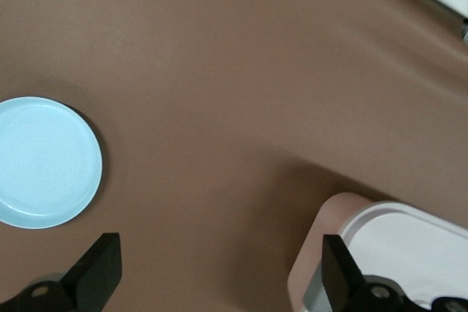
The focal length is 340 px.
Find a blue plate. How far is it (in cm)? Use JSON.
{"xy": [33, 163], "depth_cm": 48.4}
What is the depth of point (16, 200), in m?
0.486
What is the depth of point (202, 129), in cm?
50.7
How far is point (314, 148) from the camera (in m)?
0.525
